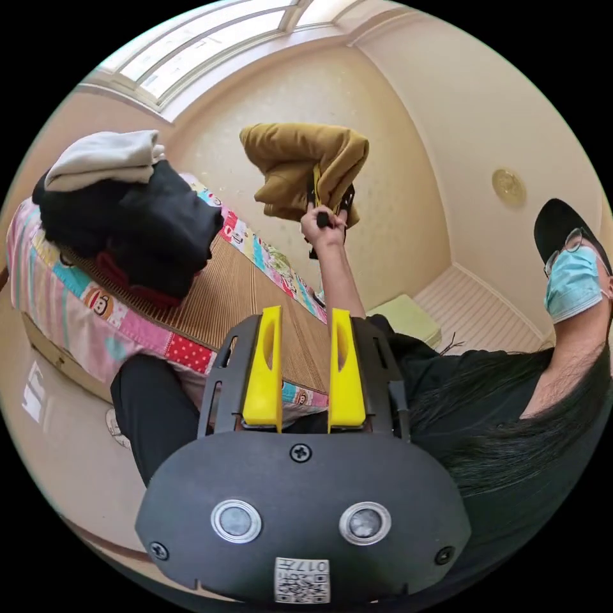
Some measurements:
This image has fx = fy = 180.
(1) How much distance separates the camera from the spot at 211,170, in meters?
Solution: That's 1.608 meters.
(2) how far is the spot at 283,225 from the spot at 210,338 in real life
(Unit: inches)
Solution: I'd say 78.5 inches.
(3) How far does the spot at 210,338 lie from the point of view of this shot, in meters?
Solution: Looks like 0.614 meters.
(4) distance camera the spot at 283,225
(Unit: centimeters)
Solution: Roughly 217.4 centimeters from the viewpoint.
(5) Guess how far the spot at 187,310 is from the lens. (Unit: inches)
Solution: Maybe 23.7 inches.
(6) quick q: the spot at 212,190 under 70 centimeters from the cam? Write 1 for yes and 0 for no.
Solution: 0
